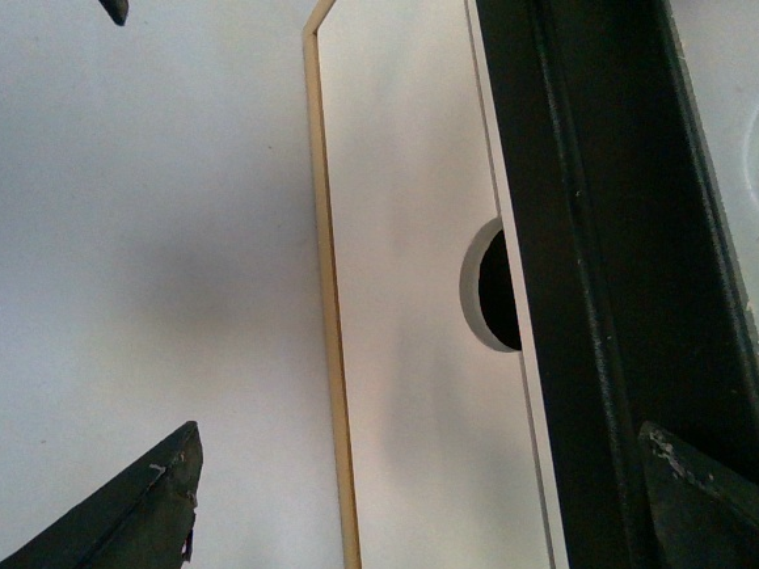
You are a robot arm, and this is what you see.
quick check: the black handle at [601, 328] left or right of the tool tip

Right.

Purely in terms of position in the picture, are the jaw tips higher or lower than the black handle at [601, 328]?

Lower.

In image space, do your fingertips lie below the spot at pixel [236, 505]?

No.

